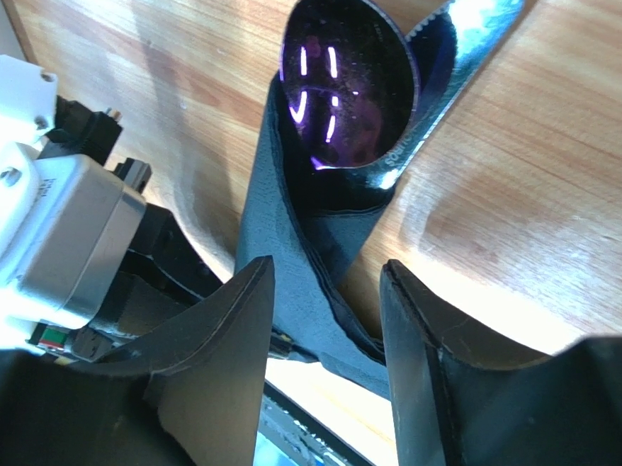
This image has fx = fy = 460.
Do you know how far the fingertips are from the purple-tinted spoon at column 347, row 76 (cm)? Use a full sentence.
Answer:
The straight-line distance between the gripper tips and the purple-tinted spoon at column 347, row 76 is 6.1 cm.
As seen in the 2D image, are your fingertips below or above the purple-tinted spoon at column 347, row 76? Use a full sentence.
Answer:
The fingertips appear below the purple-tinted spoon at column 347, row 76 in the 2D image.
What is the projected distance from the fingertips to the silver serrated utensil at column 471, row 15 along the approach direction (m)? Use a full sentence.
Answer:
Ignoring sideways offset, the silver serrated utensil at column 471, row 15 is ahead of the fingertips along the gripper's axis by 0.009 m.
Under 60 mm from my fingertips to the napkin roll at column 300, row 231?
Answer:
Yep
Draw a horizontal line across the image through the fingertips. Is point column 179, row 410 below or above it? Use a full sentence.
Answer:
In the image, point column 179, row 410 is below the fingertips.
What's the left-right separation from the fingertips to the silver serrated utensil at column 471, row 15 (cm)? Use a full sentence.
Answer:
For the fingers to line up with the silver serrated utensil at column 471, row 15, the hand should shift 3.1 cm to the right.
